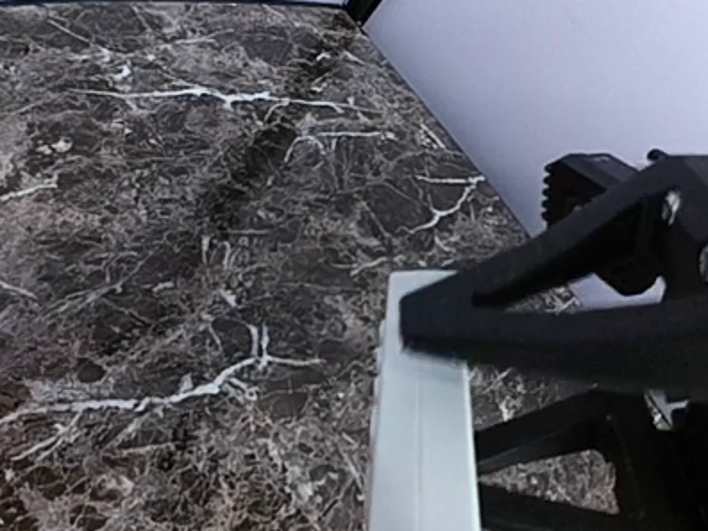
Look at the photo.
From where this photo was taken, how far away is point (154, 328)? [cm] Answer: about 36.5 cm
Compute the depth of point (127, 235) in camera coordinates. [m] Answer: about 0.393 m
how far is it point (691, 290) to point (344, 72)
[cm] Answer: about 60.3 cm
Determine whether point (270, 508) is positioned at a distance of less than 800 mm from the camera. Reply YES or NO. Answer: YES
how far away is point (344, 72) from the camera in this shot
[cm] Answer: about 66.6 cm
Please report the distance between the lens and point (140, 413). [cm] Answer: about 32.9 cm
